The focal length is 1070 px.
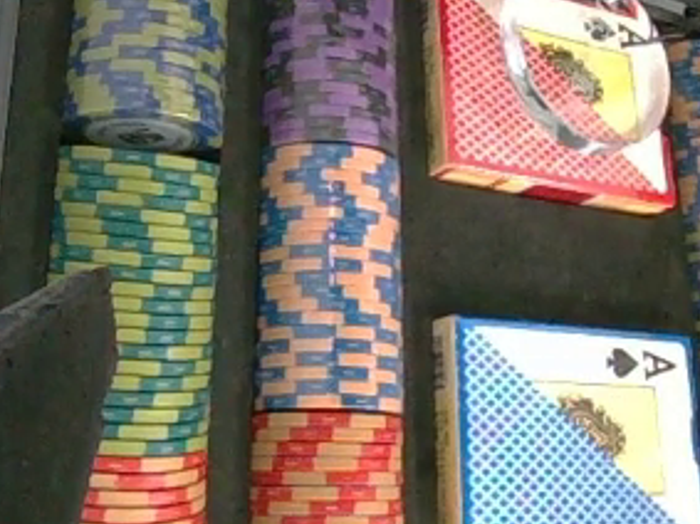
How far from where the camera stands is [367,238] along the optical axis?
26.9 centimetres

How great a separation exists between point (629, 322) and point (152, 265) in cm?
16.0

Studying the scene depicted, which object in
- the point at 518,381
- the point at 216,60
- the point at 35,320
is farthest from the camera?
the point at 518,381

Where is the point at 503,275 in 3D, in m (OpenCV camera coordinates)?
(0.045, 0.004, 0.310)

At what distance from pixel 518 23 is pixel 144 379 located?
6.29 inches

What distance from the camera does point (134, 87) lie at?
25.1 cm

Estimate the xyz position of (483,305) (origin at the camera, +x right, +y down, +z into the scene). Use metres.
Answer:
(0.039, 0.012, 0.304)

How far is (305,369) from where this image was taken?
26.0 centimetres

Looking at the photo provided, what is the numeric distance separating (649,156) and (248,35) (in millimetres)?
140

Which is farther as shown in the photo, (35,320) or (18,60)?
(18,60)

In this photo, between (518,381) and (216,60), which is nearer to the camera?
(216,60)

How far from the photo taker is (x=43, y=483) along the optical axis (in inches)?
4.98

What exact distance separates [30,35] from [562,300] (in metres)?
0.167

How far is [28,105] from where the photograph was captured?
9.92 inches

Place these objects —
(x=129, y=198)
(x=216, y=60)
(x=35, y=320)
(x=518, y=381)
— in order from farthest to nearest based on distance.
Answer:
(x=518, y=381) > (x=216, y=60) > (x=129, y=198) > (x=35, y=320)

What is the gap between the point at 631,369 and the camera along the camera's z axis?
0.315 meters

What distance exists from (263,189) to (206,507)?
0.079 m

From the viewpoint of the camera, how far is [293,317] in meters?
0.264

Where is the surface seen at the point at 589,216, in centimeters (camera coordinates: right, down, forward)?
(7.6, -1.5, 33.4)

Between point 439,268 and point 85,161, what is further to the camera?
point 439,268

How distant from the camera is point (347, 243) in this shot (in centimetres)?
26.7

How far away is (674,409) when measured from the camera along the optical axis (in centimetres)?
32.0

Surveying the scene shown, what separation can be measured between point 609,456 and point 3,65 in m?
0.192
